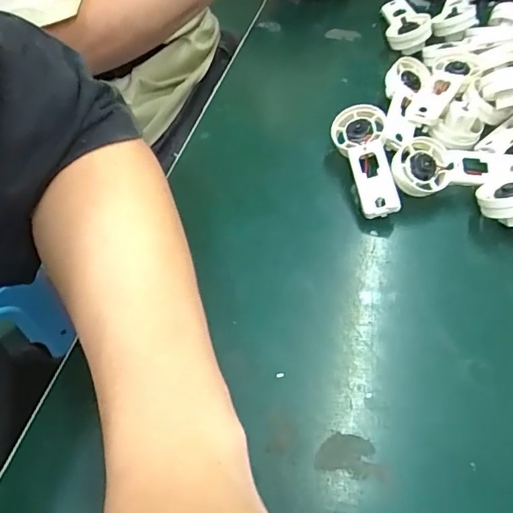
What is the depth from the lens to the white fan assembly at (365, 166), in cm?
35.4
